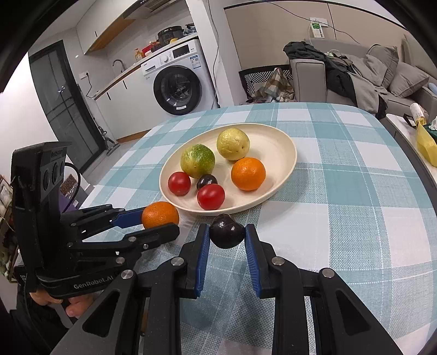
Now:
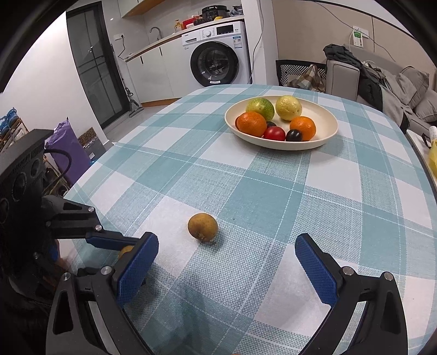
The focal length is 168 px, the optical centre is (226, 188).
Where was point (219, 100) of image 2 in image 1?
[169, 141]
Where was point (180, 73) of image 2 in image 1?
[147, 104]
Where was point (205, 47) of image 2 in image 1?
[165, 73]
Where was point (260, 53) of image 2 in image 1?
[220, 68]
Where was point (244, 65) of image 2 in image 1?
[206, 85]
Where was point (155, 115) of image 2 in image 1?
[111, 170]
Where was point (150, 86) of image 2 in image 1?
[121, 121]
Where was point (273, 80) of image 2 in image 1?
[239, 93]
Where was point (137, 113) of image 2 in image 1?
[114, 151]
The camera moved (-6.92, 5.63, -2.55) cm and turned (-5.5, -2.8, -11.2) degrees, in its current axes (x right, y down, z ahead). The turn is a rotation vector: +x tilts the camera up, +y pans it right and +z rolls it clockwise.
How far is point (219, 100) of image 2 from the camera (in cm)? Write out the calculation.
Same point in image 1: (169, 141)
Lens distortion: too large to triangulate
Depth ≈ 37.7 cm
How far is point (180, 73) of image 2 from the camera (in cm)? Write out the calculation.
Same point in image 1: (147, 104)
Lens distortion: too large to triangulate
Depth ≈ 130.6 cm
